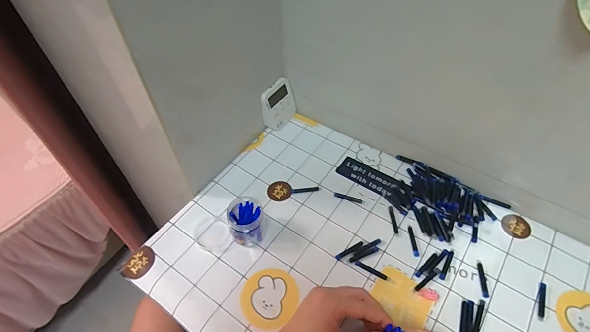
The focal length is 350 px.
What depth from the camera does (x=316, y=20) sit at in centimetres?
59.9

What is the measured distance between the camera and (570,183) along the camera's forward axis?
0.511 m

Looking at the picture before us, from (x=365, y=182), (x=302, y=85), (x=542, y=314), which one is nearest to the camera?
(x=542, y=314)

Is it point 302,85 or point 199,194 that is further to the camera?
point 302,85

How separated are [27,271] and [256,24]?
34.39 inches

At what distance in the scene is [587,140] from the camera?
481 millimetres

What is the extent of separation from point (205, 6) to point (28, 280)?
35.24 inches

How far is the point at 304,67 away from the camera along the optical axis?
649 millimetres

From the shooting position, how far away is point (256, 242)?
0.524m

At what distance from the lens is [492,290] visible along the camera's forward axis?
0.474 meters

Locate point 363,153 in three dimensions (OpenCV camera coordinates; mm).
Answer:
(125, -22, 636)

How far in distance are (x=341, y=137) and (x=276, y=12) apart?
0.248 metres

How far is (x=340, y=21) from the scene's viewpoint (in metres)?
0.596

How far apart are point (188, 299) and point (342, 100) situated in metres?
0.433

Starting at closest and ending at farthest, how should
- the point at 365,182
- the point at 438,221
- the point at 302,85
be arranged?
the point at 438,221
the point at 365,182
the point at 302,85

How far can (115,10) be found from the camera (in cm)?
34.2

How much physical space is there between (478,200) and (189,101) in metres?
0.471

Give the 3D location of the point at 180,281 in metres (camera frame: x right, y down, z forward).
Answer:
(-0.162, 0.162, 0.491)

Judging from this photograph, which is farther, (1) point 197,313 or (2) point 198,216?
(2) point 198,216

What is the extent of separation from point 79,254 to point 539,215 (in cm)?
111.7

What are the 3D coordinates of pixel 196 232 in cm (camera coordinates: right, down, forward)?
(-15.1, 10.1, 53.4)

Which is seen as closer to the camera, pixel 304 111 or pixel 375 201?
pixel 375 201

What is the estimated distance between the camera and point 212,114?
551mm
